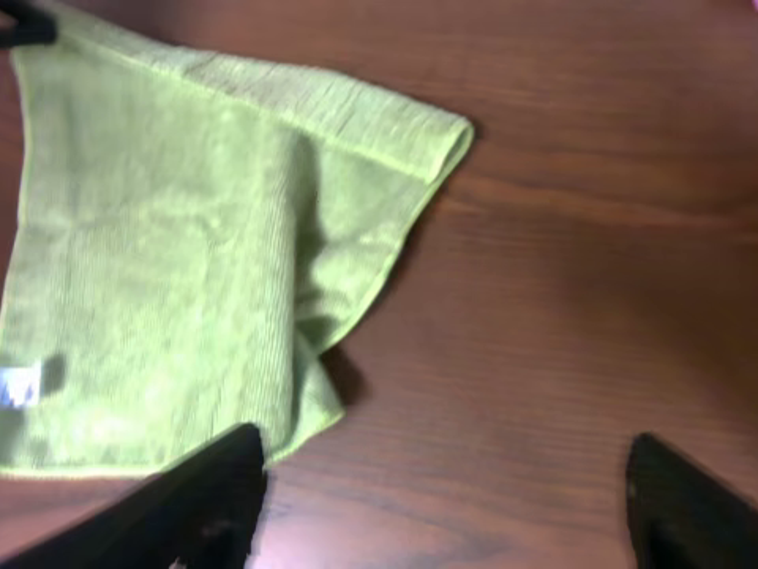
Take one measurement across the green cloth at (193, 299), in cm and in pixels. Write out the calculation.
Real size ≈ 26.0 cm
Endpoints: (152, 471), (251, 60)
Size in pixels = √((251 - 152)² + (471 - 60)²) = 423 px
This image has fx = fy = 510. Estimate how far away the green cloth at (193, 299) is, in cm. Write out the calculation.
Distance = focal length × real size / size in pixels = 510 × 26.0 / 423 = 31.3 cm
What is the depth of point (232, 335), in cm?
28.2
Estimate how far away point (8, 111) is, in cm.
34.9
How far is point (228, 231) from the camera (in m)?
0.31
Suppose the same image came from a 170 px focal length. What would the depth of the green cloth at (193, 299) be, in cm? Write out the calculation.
Distance = focal length × real size / size in pixels = 170 × 26.0 / 423 = 10.4 cm
